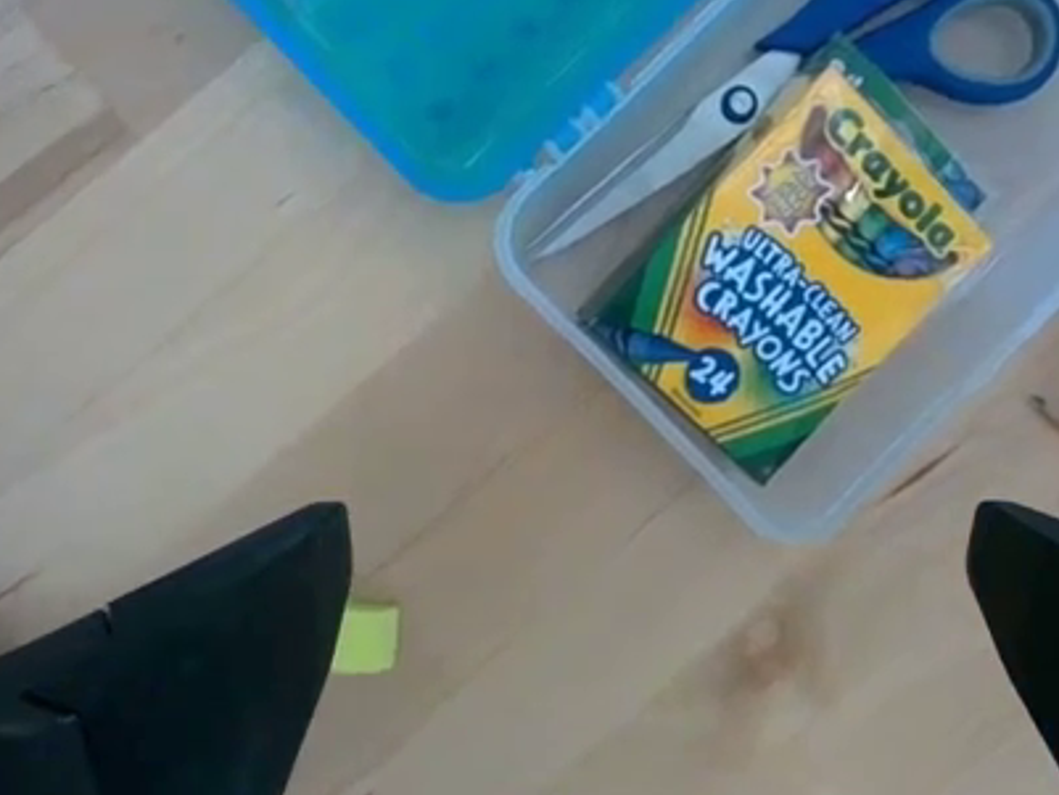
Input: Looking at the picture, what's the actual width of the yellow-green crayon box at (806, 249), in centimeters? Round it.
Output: 7 cm
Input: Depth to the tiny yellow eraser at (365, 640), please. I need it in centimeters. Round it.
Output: 27 cm
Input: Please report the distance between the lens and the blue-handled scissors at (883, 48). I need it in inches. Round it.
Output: 10 in
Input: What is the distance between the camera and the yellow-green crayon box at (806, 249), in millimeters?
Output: 240 mm
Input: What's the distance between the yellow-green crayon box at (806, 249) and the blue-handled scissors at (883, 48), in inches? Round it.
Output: 3 in
